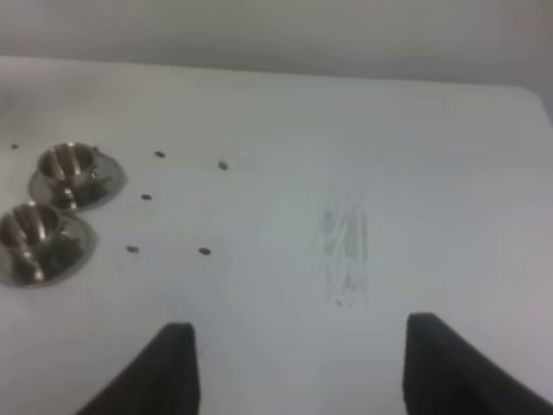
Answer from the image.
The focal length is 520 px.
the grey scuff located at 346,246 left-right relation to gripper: right
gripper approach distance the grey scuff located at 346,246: 15in
